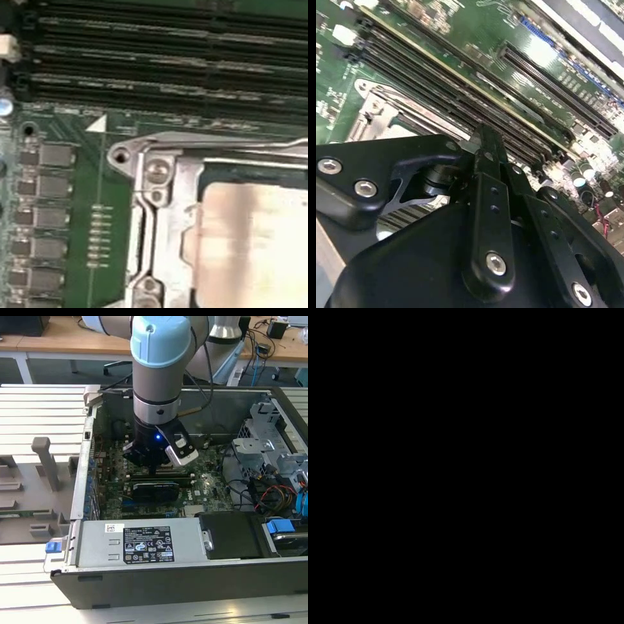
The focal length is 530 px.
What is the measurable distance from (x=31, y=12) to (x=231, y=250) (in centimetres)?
10.3

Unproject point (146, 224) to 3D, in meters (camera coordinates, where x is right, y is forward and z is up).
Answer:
(-0.003, 0.177, -0.024)

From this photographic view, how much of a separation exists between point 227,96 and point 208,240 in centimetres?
5.1

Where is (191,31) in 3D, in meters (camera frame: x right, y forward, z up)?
(0.013, 0.191, 0.043)

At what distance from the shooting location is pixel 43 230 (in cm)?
17.7

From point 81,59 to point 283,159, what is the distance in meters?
0.078

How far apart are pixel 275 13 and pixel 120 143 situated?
7.2cm

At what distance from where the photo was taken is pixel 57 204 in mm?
177

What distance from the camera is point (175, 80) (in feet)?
0.616

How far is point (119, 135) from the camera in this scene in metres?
0.185

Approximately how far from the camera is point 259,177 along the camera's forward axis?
0.181m

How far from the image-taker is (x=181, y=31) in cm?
19.1

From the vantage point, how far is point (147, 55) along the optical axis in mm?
189

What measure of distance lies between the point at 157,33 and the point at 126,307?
0.313 ft

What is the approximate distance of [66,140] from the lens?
0.183 metres

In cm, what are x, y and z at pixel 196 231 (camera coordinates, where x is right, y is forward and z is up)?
(1.4, 17.6, -2.6)

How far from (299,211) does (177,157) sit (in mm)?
44

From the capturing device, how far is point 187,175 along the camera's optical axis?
179 mm
